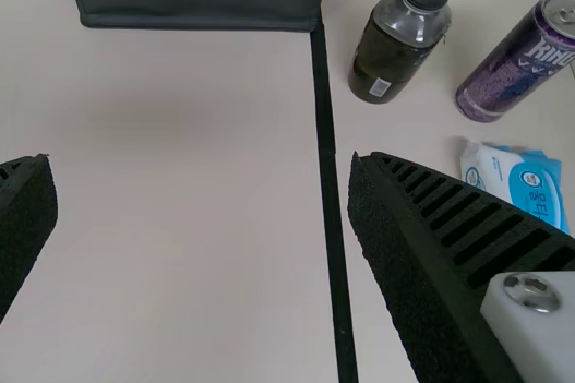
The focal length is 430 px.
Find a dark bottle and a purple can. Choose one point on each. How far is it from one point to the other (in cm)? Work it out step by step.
Dark bottle: pixel (398, 42), depth ≈ 40.1 cm
Purple can: pixel (517, 63), depth ≈ 40.4 cm
Offset across the image ≈ 11.7 cm
Depth offset = 40.4 − 40.1 = 0.3 cm
Straight-line distance = √(offset across the image² + depth offset²) = √(11.7² + 0.3²) = 11.7 cm
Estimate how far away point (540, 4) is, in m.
0.370
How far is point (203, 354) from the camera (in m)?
0.390
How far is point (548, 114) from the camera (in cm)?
49.7
